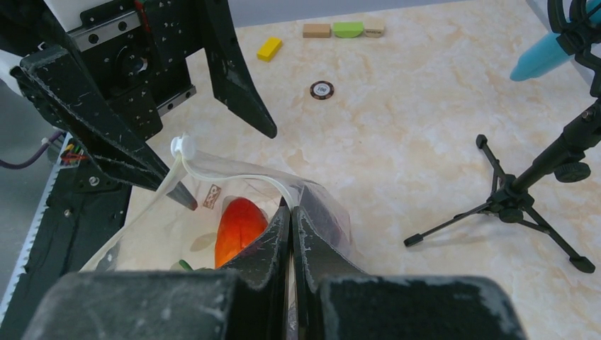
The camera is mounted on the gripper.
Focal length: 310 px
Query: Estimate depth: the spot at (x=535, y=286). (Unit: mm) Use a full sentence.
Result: The spot at (x=535, y=286) has a depth from the camera of 339 mm.
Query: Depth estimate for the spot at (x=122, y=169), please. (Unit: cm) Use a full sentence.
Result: The estimated depth of the spot at (x=122, y=169) from the camera is 22.4 cm.
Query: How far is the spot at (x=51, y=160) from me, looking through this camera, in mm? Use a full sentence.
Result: The camera sees the spot at (x=51, y=160) at a depth of 475 mm.
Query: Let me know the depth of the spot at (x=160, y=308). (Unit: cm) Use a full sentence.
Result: The range from the camera to the spot at (x=160, y=308) is 3.1 cm.
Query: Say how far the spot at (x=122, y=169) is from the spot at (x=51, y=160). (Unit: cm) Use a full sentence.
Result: The actual distance between the spot at (x=122, y=169) and the spot at (x=51, y=160) is close to 36.2 cm.
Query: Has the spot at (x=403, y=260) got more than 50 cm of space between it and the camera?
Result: no
